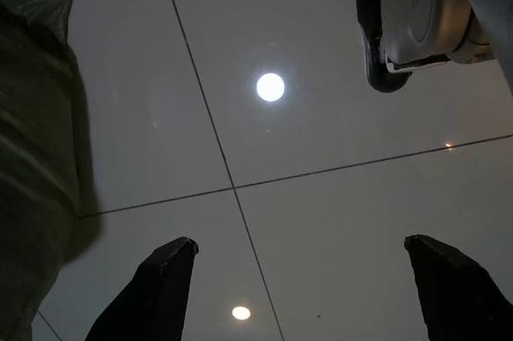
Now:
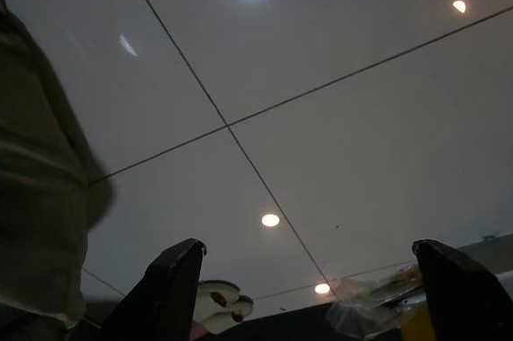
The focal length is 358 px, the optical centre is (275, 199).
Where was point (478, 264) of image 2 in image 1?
on the gripper
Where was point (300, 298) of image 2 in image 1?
out of view
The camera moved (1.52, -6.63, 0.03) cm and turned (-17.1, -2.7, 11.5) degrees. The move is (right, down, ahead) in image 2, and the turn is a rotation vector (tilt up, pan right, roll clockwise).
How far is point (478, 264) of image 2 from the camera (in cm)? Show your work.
Match in image 1: it moves with the camera, so can't triangulate
Depth by eye ≈ 8.8 cm
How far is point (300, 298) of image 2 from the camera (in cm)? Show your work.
Match in image 1: out of view, so can't triangulate
Depth by eye ≈ 98.1 cm
